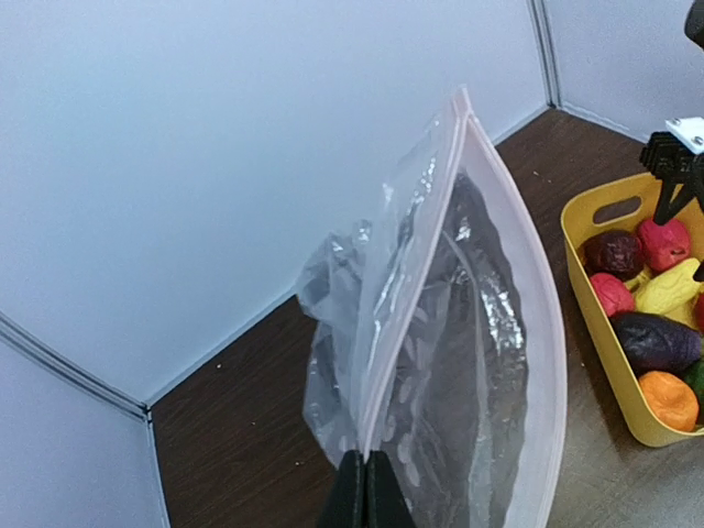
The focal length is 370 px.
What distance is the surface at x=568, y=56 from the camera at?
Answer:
approximately 62.9 centimeters
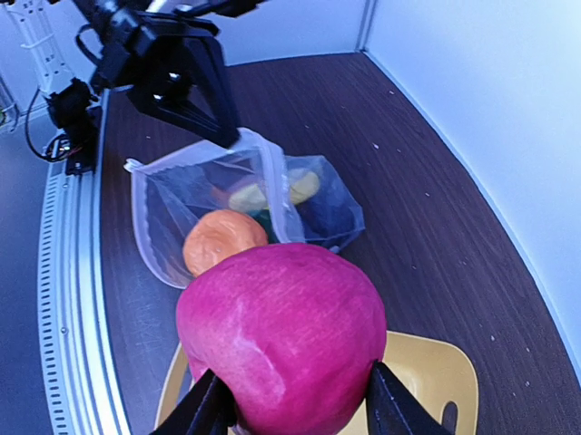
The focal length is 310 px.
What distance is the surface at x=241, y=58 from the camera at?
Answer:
approximately 72.2 centimeters
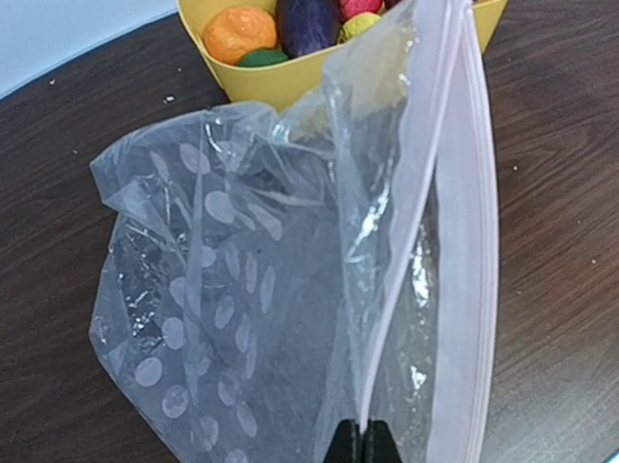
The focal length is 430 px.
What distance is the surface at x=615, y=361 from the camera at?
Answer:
approximately 29.3 centimeters
